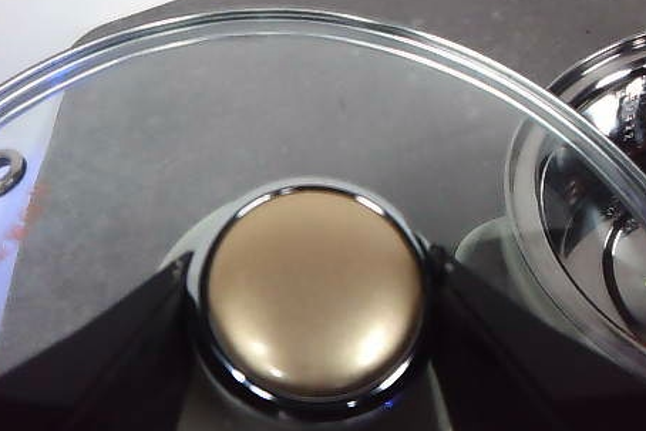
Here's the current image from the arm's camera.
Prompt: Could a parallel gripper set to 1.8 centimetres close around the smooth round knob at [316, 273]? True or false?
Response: False.

